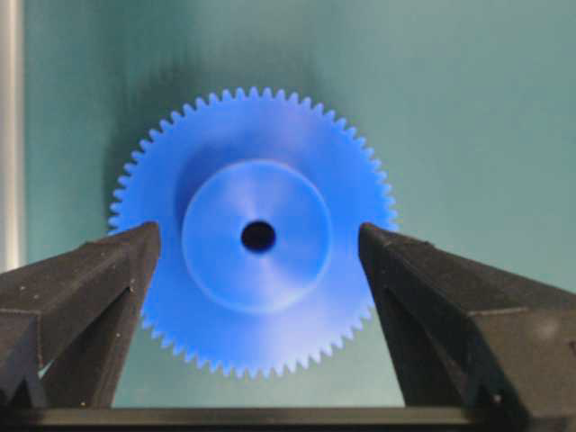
Can you tell how far pixel [57, 344] is from the camera? [meters] -> The camera's distance to pixel [57, 344] comes out to 0.104 meters.
Where along the depth axis is pixel [493, 189], counting from the camera? [meters] -> The estimated depth of pixel [493, 189] from the camera is 0.209 meters.
Not the pixel distance, the real one: how far is pixel [418, 52] from pixel [493, 189]? [meters] -> Taking depth into account, pixel [418, 52] and pixel [493, 189] are 0.057 meters apart.
